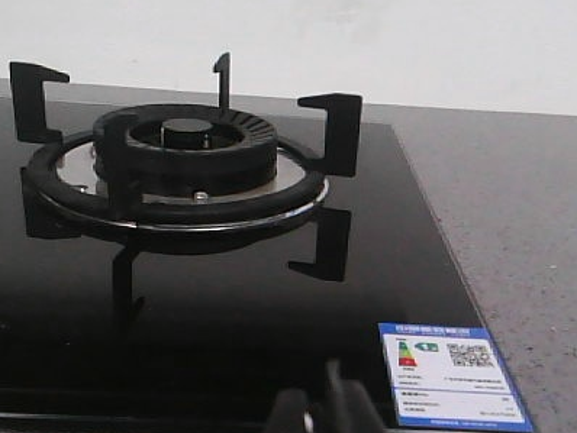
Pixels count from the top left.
[request] Depth reading at the label seen at 457,377? Round it.
[reply] about 26 cm
[request] Depth reading at the spot at pixel 437,26? Round it.
[reply] about 68 cm
[request] Depth reading at the spot at pixel 116,390? Round it.
[reply] about 24 cm
[request] Depth reading at the spot at pixel 482,414? Round it.
[reply] about 24 cm
[request] Depth reading at the spot at pixel 395,319? Round it.
[reply] about 30 cm
